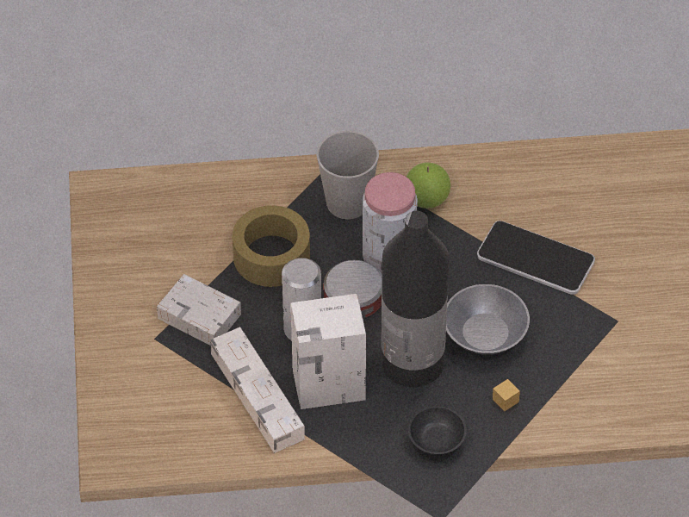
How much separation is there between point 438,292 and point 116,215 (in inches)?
22.64

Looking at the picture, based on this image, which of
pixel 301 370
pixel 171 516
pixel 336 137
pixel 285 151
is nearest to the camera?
pixel 301 370

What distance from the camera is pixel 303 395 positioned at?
3.756 meters

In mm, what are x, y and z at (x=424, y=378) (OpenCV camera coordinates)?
(109, 165, 3791)

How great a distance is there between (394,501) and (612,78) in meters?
0.993

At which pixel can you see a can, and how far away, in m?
(356, 283), 3.870 m

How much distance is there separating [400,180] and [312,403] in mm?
336

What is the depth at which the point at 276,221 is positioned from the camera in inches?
155.24

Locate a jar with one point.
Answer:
(385, 213)

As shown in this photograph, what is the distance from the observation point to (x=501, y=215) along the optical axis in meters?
3.990

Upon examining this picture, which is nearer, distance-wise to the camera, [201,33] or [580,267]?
[580,267]

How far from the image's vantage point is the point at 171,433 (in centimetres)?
375.7

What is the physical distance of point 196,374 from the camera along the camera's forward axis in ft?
12.526

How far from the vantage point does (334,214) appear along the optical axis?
399.0cm

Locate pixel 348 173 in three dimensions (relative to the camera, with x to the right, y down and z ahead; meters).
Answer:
(0.006, -0.123, 4.002)

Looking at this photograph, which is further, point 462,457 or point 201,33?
point 201,33

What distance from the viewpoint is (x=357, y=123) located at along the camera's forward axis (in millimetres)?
4934

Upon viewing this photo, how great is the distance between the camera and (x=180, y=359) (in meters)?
3.833

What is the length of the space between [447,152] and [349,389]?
474 mm
